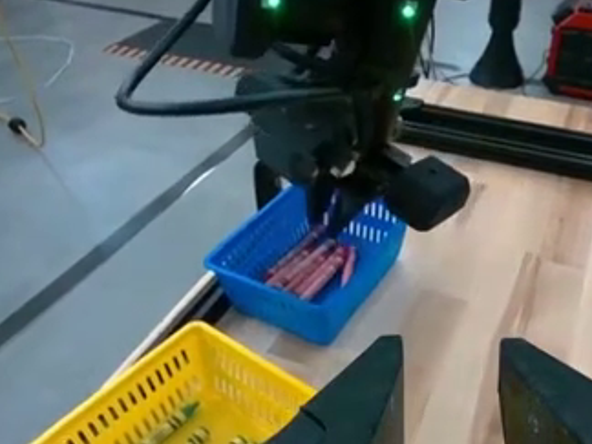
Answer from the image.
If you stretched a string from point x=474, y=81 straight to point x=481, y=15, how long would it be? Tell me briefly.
Best guess: 2.7 feet.

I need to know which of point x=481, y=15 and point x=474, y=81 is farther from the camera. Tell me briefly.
point x=481, y=15

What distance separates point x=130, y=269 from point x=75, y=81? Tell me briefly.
Best guess: 5.0 feet.

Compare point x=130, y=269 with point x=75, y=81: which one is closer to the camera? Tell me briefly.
Point x=130, y=269, by the look of it.

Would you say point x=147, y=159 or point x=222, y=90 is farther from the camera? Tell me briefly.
Looks like point x=222, y=90.

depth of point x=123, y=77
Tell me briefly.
About 10.1 feet from the camera.

